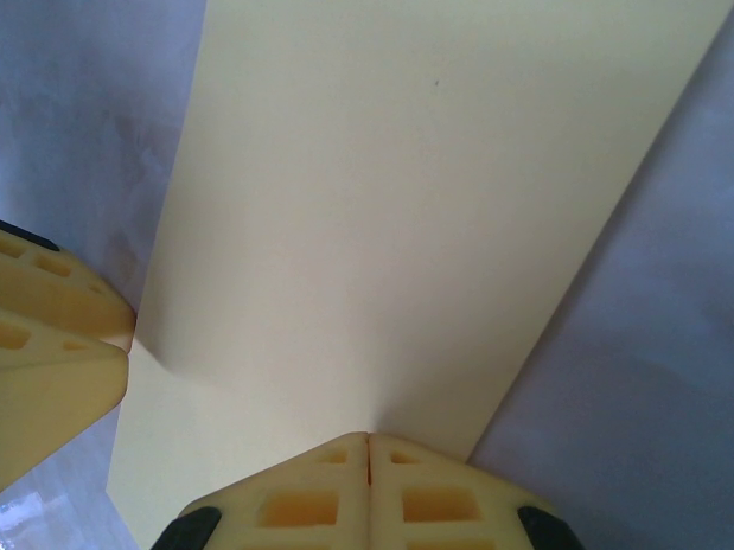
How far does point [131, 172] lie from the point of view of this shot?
Somewhere near 5.4 in.
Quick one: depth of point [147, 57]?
Maybe 5.0 in.
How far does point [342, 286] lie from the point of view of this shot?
The depth is 3.8 in.
